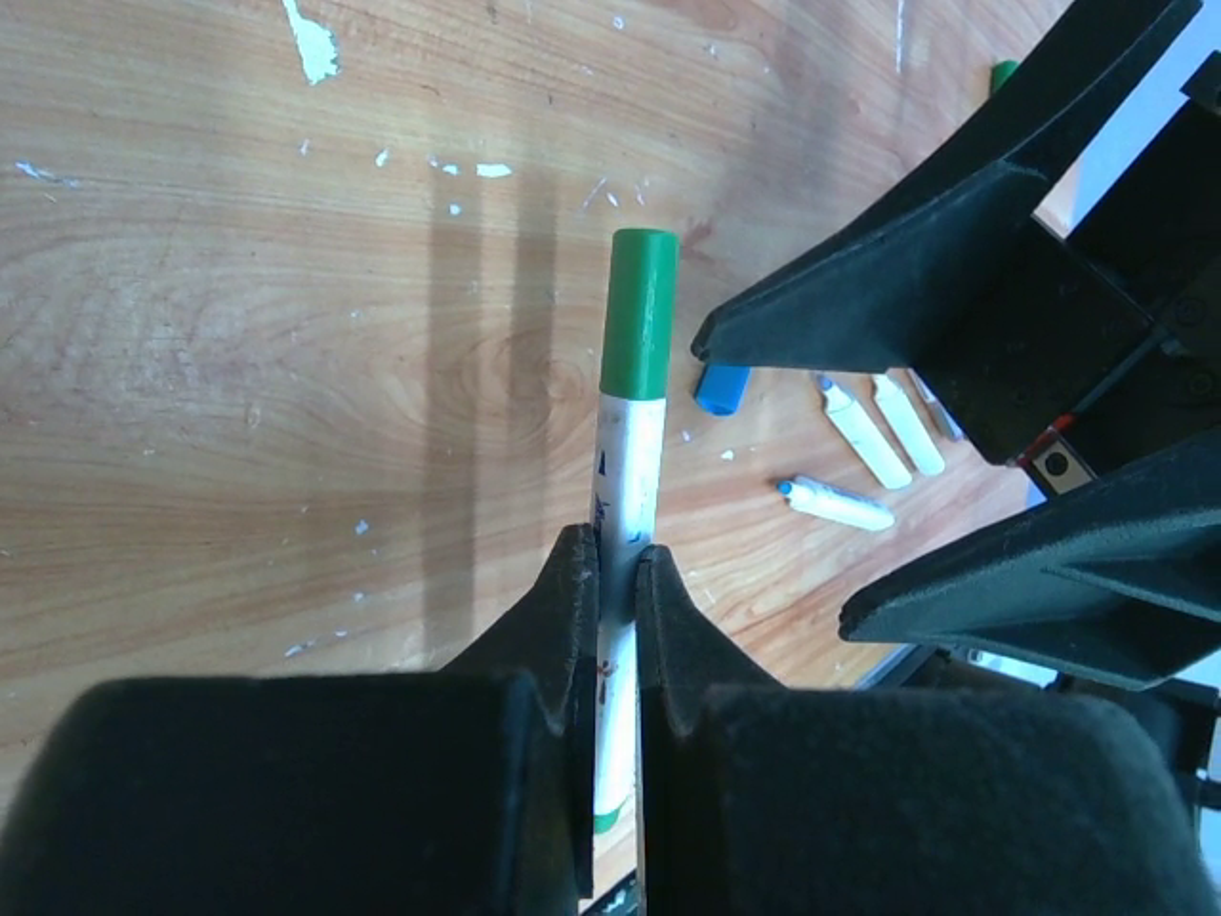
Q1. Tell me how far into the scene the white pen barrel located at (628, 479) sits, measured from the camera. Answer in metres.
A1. approximately 0.138 m

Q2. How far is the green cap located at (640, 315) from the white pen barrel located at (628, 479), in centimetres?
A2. approximately 3.0 cm

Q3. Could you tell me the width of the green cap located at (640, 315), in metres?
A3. approximately 0.012 m

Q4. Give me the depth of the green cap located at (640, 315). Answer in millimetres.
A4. approximately 132 mm

